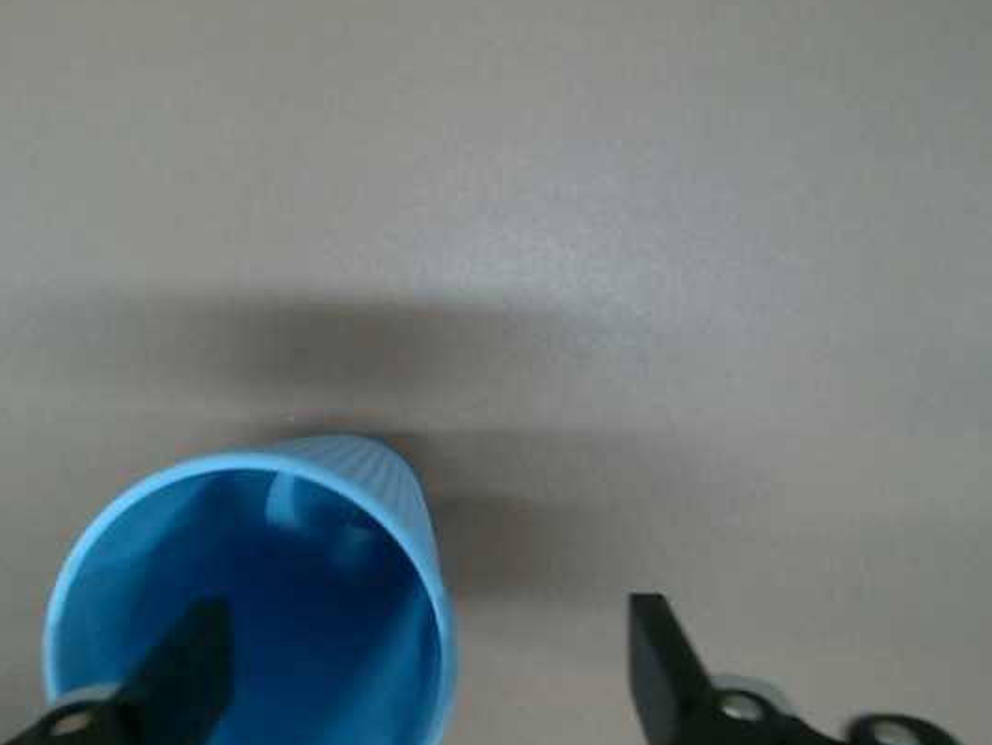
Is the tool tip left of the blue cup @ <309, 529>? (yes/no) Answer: No
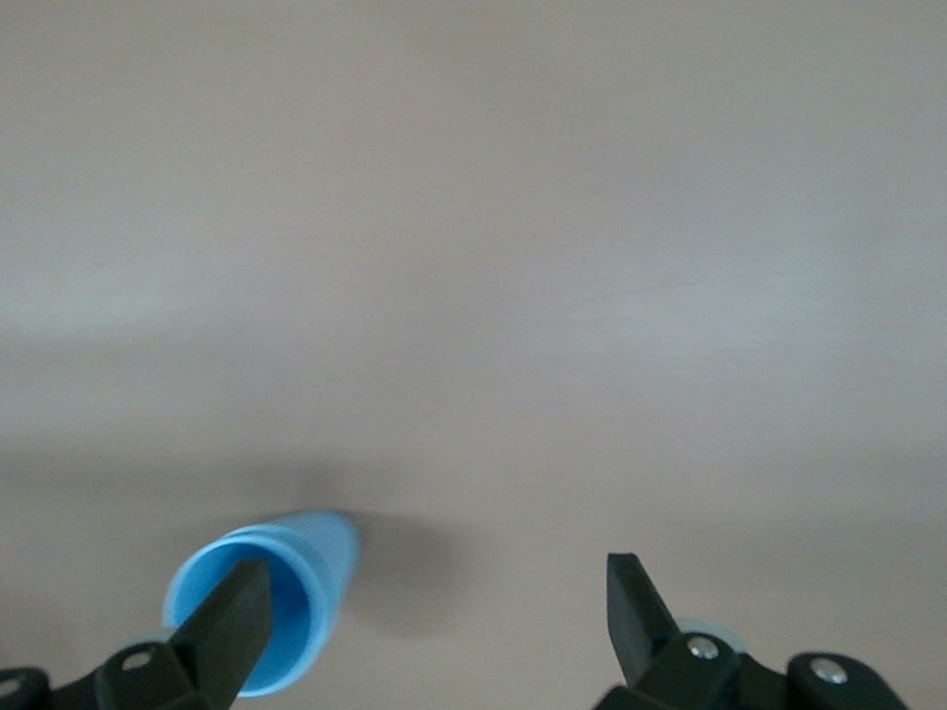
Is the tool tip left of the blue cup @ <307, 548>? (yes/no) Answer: No
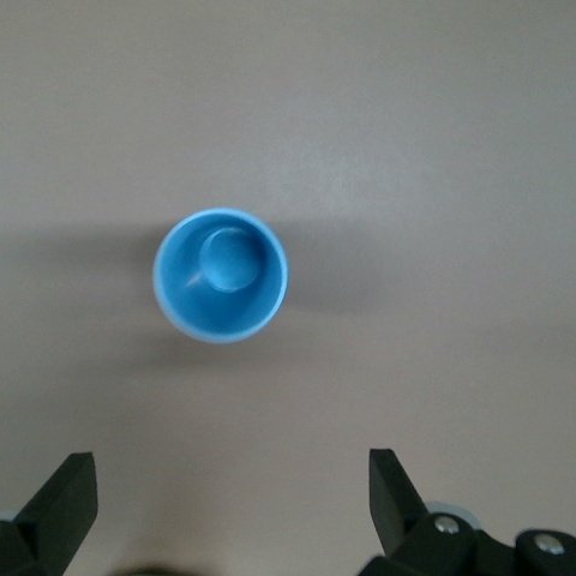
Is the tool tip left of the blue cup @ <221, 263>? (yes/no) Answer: No
